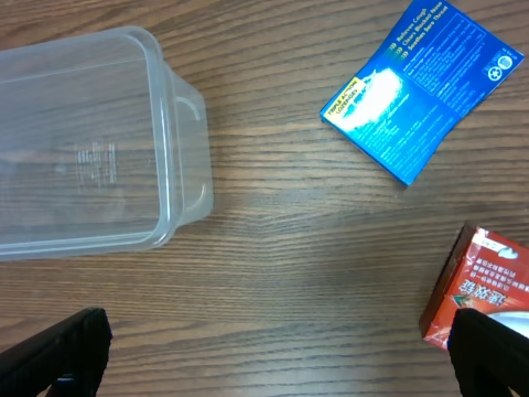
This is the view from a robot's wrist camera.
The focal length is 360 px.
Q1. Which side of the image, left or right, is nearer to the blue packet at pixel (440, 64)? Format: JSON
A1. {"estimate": "right"}

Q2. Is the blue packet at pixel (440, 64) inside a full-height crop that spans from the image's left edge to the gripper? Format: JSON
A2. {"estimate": "no"}

